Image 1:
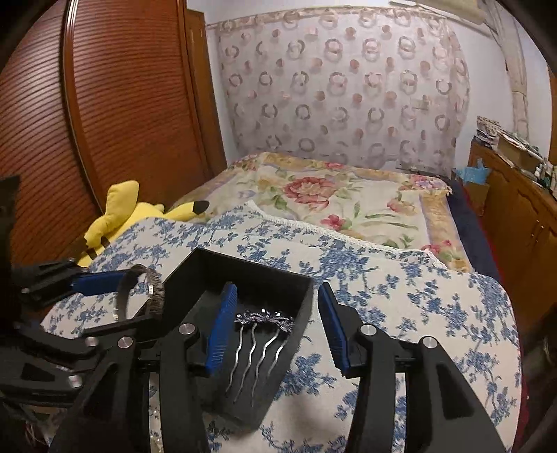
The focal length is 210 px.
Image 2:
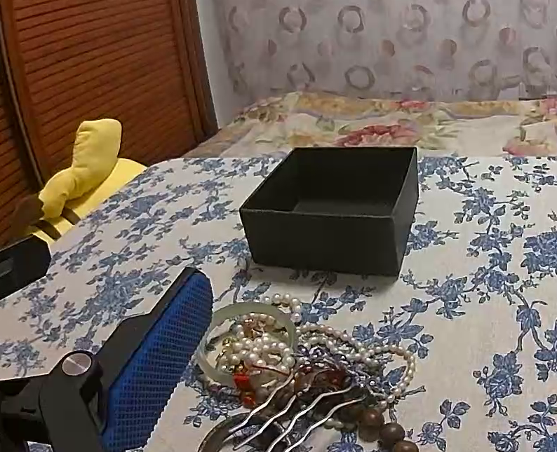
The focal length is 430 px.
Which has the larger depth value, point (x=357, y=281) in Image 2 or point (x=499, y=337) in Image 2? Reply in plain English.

Farther: point (x=357, y=281) in Image 2

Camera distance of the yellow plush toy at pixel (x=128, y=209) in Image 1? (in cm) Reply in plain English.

Looks like 54.3 cm.

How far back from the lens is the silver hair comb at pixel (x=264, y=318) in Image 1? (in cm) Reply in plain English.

Roughly 19.1 cm from the viewpoint.

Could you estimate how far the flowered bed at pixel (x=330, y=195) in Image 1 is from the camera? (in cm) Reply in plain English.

Depth: 95.9 cm.

